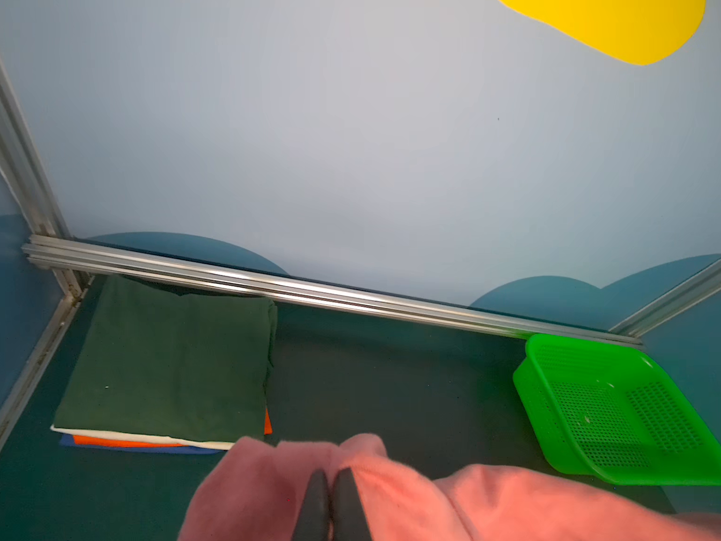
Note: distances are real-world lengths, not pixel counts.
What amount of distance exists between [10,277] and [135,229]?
0.160 m

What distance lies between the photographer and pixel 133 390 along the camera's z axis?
0.354 meters

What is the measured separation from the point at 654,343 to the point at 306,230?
838mm

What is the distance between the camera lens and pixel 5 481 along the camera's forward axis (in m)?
0.313

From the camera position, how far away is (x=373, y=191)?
47.6cm

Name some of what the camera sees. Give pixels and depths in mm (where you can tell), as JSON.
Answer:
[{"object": "blue t-shirt", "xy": [152, 450], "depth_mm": 380}, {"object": "green basket", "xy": [644, 471]}, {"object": "dark green t-shirt", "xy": [172, 362], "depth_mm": 391}, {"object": "orange t-shirt", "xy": [118, 442], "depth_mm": 363}]

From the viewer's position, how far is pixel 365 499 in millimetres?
107

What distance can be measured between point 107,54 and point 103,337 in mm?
302

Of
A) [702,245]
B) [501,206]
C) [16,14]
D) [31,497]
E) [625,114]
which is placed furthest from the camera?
[702,245]

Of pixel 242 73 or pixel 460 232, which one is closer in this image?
pixel 242 73

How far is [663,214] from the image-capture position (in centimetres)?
57.8

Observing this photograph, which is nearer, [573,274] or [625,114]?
[625,114]

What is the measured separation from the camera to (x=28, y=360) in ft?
1.313

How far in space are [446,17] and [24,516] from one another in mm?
681

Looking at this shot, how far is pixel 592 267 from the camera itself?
2.190 feet

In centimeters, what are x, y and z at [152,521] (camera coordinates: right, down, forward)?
(-25.5, 28.6, 34.0)

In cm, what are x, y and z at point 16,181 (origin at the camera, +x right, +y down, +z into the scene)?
(-43.1, -10.5, 35.9)

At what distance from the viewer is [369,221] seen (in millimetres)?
517
